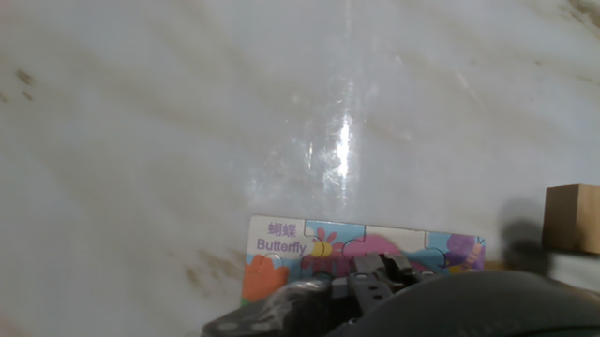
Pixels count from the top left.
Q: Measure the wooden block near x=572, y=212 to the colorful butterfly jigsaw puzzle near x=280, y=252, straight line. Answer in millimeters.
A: The distance is about 138 millimetres.
